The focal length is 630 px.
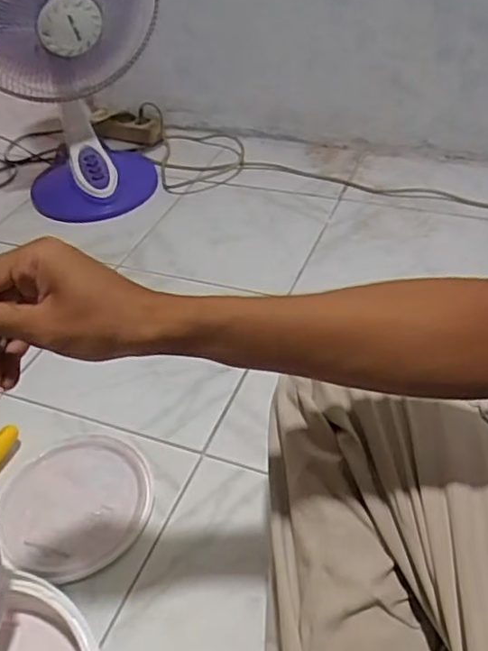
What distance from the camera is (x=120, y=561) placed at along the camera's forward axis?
26.47 inches

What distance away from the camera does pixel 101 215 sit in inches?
47.87

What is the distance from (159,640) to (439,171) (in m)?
0.951

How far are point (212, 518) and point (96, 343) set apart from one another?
37.3 cm

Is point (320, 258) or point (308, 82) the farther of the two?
point (308, 82)

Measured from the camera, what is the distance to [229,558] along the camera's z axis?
0.656 metres

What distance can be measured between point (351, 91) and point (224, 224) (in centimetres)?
40.6

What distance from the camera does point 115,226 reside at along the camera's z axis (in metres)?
1.173

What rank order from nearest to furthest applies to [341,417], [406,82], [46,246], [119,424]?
[46,246]
[341,417]
[119,424]
[406,82]

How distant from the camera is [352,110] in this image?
1.253 metres

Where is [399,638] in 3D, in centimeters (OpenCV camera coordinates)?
(11.6, 23.2, 48.8)

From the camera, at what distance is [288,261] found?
1053 millimetres

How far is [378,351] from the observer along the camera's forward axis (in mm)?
402

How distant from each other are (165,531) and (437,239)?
25.50 inches

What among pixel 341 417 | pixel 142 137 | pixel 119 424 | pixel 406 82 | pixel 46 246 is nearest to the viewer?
pixel 46 246

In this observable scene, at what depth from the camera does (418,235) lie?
104.5 cm

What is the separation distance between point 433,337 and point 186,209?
83.7 centimetres

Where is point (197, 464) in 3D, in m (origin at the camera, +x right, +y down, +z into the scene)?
(-0.055, 0.163, 0.754)

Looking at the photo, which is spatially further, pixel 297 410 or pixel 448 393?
pixel 297 410

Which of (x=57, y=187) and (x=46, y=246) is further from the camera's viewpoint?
(x=57, y=187)

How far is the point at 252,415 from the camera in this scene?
0.785 meters

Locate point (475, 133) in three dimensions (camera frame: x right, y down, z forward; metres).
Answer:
(0.455, -0.376, 1.205)

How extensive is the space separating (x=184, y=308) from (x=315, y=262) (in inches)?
25.34
